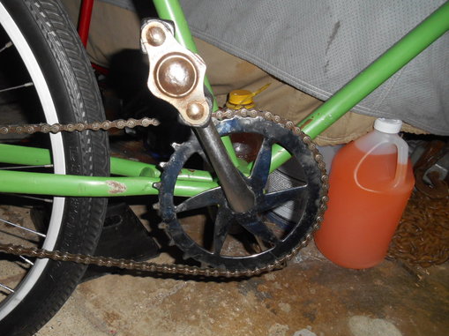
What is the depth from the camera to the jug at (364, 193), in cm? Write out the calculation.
Edges: (385, 119), (351, 268)
Physical size across the line of sight: about 29.9 cm
Apparent size = sqrt((385 - 351)^2 + (268 - 119)^2) = 153 px
Focal length: about 370 px
Distance from the camera = focal length * physical size / apparent size = 370 * 29.9 / 153 = 72.3 cm
